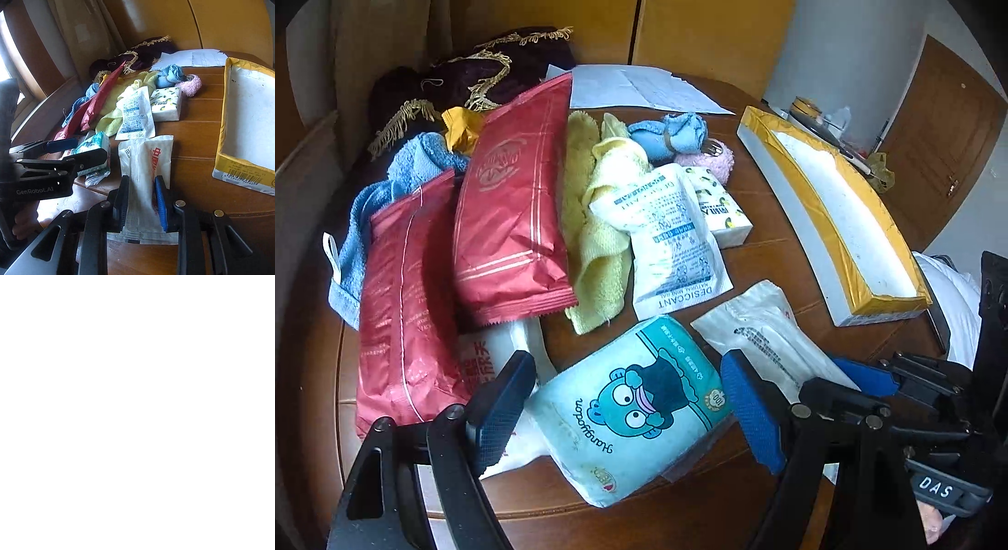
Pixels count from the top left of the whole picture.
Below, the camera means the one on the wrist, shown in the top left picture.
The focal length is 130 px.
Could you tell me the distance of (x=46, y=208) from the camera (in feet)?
0.524

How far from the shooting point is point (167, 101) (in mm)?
191

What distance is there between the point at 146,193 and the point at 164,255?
0.067 m

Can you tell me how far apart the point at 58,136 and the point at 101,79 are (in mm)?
303

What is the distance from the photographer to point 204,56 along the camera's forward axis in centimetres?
38.1

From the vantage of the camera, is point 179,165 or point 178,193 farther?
point 179,165

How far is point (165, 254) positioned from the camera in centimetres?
8.2

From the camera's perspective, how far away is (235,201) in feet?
0.296

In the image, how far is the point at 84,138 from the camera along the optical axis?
0.233m

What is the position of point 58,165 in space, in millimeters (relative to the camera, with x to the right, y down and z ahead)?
(-68, 23, 95)

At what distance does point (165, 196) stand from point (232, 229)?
5.2 cm

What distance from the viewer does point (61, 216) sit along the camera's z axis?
5.9cm

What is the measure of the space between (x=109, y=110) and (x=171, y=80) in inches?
5.23

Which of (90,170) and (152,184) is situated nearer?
(152,184)

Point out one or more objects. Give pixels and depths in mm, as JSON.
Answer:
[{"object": "wooden bench", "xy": [192, 148], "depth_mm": 152}, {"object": "yellow-edged cardboard tray", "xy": [220, 146], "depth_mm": 92}]

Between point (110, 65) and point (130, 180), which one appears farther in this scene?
point (110, 65)

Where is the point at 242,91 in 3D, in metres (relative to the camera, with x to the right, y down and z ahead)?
(0.205, -0.095, 0.182)

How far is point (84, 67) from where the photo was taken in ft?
1.481
